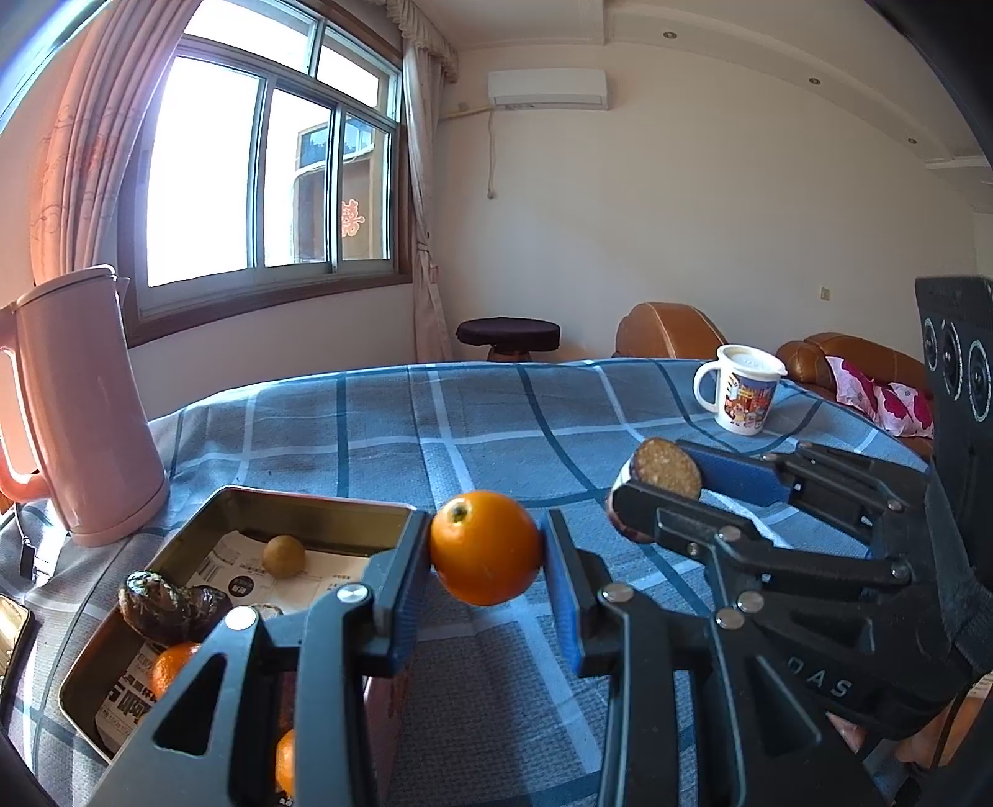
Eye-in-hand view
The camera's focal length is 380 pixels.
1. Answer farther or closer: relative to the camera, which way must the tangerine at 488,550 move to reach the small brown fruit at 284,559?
farther
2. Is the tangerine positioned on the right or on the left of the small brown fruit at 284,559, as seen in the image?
right
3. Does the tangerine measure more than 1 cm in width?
Yes.
